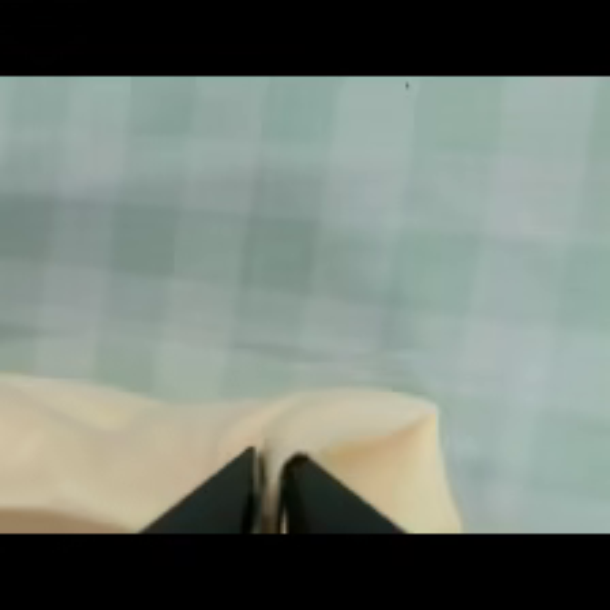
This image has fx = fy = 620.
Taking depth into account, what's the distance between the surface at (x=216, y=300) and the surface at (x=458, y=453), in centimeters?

It's about 15.0 cm.

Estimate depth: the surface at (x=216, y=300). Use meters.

The depth is 0.346 m.

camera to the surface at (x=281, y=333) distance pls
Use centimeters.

Roughly 33.6 cm from the viewpoint.

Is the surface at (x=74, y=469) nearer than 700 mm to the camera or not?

yes

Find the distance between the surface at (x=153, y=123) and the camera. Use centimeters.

I'd estimate 35.9 cm.

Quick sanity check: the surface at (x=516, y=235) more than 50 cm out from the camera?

no

